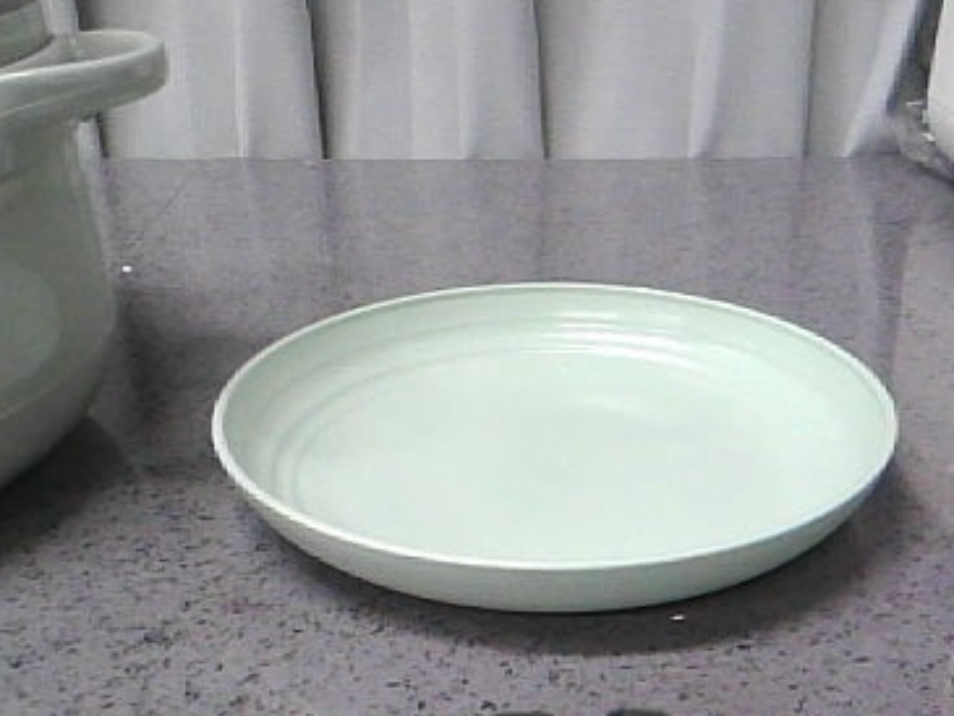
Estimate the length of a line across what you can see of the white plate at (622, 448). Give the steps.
Actual span ~ 18.5 cm
Endpoints: (218, 448), (892, 448)
Span in the image = 892 - 218 = 674 px
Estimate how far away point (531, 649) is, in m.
0.318
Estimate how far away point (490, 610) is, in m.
0.332
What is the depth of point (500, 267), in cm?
58.9
